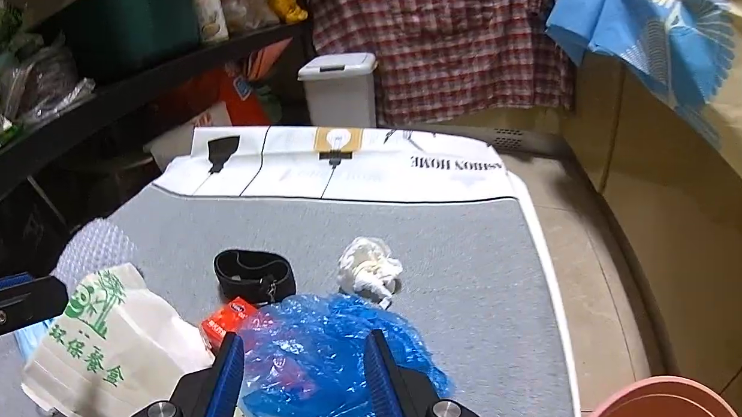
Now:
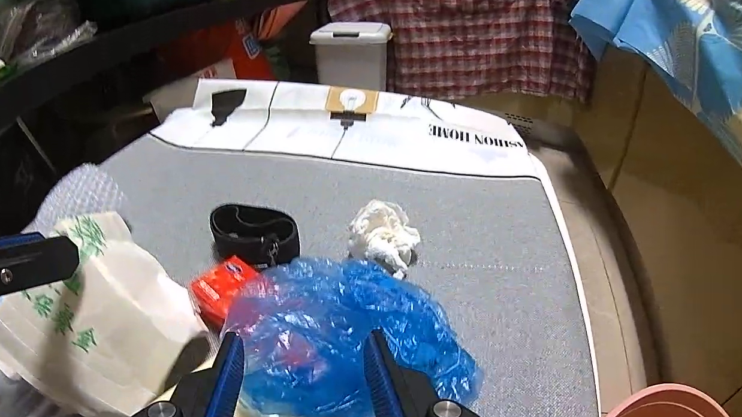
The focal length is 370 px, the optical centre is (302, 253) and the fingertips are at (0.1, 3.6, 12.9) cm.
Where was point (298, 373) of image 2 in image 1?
[291, 392]
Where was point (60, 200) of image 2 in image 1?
[77, 253]
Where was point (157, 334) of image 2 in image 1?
[175, 367]
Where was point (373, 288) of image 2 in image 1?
[352, 320]
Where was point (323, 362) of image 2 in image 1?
[312, 382]
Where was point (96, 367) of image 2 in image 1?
[124, 399]
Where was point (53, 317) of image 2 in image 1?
[85, 358]
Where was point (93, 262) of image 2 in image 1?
[116, 310]
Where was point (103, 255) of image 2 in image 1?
[124, 303]
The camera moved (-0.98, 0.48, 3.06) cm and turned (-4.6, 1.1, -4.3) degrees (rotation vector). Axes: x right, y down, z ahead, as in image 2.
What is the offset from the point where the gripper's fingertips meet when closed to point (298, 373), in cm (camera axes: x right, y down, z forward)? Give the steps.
Same point in image 1: (291, 392)
Lens distortion: small
With the camera's turn undone = (291, 392) rotated by (4.6, -1.1, 4.3) degrees = (275, 358)
Parallax in x = 275 - 298 = -23 px
Pixels from centre = 275 - 302 = -27 px
Depth = (focal length · move right - pixels from centre · move ahead) / parallax = (370 · (-0.98) - (-27) · 3.06) / (-23) = (-362.6 - (-82.62)) / (-23) = -279.98 / (-23) = 12.2 cm
Right of the camera = (x - centre x) · depth / focal length = (298 - 302) · 12.2 / 370 = -0.1 cm
Down from the camera = (y - centre y) · depth / focal length = (373 - 253) · 12.2 / 370 = 4.0 cm
From the fingertips = (right, down, depth) - fingertips = (-0.1, 4.0, 12.2) - (0.1, 3.6, 12.9) = (-0.2, 0.4, -0.7) cm
If I closed now, would that point be between the fingertips? yes
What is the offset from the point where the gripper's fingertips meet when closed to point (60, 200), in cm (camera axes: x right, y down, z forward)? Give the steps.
Same point in image 1: (77, 253)
Lens distortion: too large to triangulate
Depth ≈ 24.2 cm
Right of the camera ≈ -19.0 cm
Down from the camera ≈ -4.2 cm
From the fingertips = (right, down, depth) - fingertips = (-19.0, -4.2, 24.2) - (0.1, 3.6, 12.9) = (-19.1, -7.8, 11.3) cm
If I closed now, would that point be between the fingertips? no
